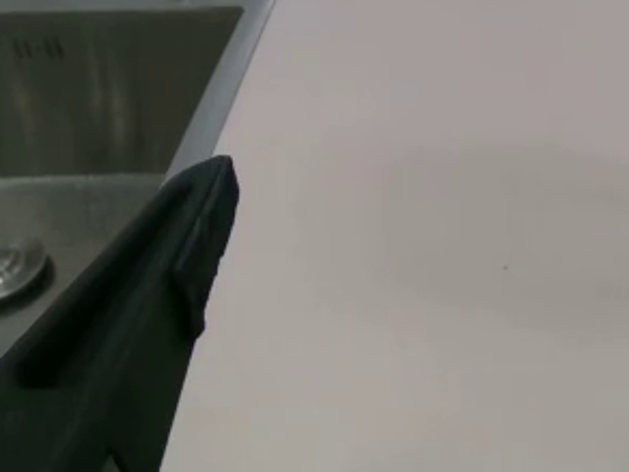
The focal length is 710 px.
What's the camera's distance to pixel x=227, y=391 (centimeters)? Return JSON.
Answer:
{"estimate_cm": 33.2}
Please tell me whether pixel x=59, y=259 or pixel x=246, y=106 is farther from the camera. Return JSON.
Answer:
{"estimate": "pixel x=59, y=259"}
farther from camera: pixel x=123, y=175 or pixel x=487, y=63? Return JSON.
Answer:
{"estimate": "pixel x=123, y=175"}
At what distance from the camera does pixel x=203, y=108 appear (centimeters)? Return JSON.
Answer:
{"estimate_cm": 50.5}
Please tell me the depth of pixel x=436, y=7 as seen from the camera. Report lengths in centimeters. Return JSON.
Answer:
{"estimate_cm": 56.9}
